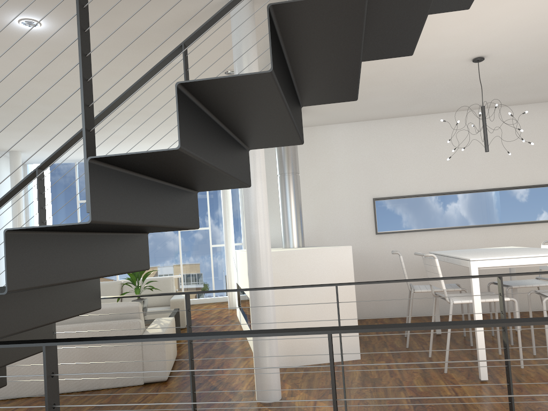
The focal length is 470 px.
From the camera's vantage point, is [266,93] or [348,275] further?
[348,275]

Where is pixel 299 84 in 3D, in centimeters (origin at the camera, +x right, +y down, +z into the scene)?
(10, -50, 178)

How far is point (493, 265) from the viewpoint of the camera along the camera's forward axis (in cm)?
283

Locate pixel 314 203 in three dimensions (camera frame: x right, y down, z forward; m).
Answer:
(0.46, -0.17, 5.39)

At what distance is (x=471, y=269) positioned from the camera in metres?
2.84

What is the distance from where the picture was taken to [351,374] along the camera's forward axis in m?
3.15

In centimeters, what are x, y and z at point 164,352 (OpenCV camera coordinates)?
(-75, 93, 327)

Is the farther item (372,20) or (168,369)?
(168,369)

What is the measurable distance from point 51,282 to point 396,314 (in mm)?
4381

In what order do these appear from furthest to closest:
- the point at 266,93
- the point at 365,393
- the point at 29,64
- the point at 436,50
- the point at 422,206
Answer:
the point at 422,206, the point at 29,64, the point at 436,50, the point at 365,393, the point at 266,93

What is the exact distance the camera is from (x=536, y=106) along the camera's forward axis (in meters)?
5.09

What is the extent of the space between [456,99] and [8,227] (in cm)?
608

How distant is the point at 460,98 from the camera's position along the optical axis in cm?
469

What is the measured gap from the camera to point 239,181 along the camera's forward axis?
1871mm

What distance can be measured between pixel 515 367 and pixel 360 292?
231 cm

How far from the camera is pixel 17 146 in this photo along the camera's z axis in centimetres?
627

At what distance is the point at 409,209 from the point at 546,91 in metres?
1.76

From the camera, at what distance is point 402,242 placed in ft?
17.2

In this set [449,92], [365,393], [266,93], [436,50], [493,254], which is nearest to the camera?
[266,93]

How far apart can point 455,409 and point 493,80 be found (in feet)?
9.85

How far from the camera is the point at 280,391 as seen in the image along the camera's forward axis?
277 centimetres

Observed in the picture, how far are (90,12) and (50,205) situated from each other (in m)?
5.30

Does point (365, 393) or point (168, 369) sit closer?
point (365, 393)
